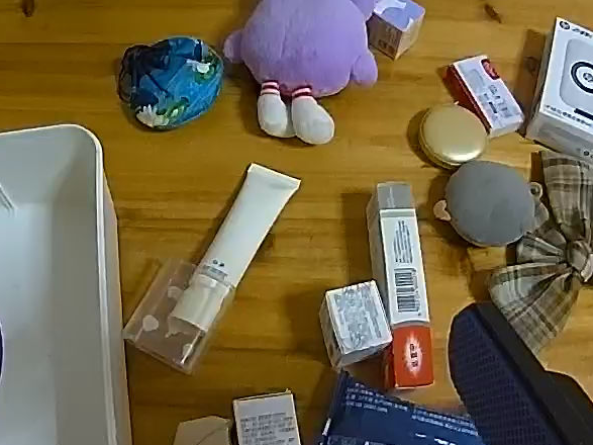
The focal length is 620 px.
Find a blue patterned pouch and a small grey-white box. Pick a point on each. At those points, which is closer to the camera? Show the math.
Blue patterned pouch: pixel (172, 83), depth ≈ 44.2 cm
Small grey-white box: pixel (356, 323), depth ≈ 34.0 cm
Comparison: 34.0 < 44.2
Closer to the camera: small grey-white box
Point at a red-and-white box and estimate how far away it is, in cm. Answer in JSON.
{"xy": [487, 95], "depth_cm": 45.3}
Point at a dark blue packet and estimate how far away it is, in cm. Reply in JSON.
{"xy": [404, 442], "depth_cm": 30.8}
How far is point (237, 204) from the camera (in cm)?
41.5
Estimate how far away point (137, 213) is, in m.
0.425
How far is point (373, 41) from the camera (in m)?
0.493
